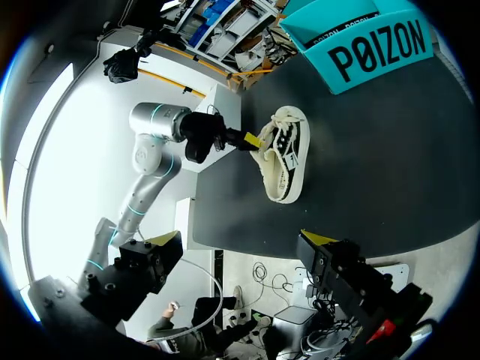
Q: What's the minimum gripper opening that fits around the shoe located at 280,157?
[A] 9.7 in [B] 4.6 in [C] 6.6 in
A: B
